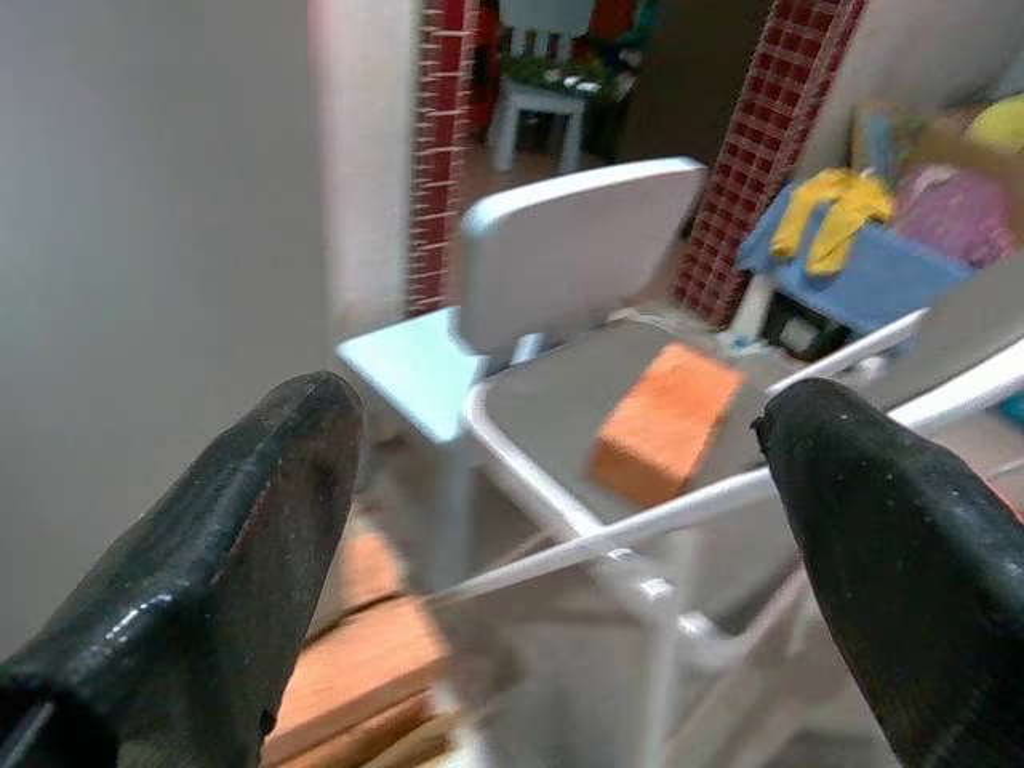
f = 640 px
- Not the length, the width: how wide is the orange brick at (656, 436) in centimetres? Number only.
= 9.6
